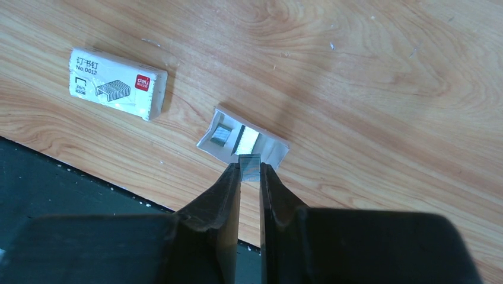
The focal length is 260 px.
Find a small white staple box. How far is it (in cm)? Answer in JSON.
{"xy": [115, 82], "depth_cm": 15.3}
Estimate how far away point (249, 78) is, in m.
0.161
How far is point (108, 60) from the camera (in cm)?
15.0
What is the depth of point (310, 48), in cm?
15.0
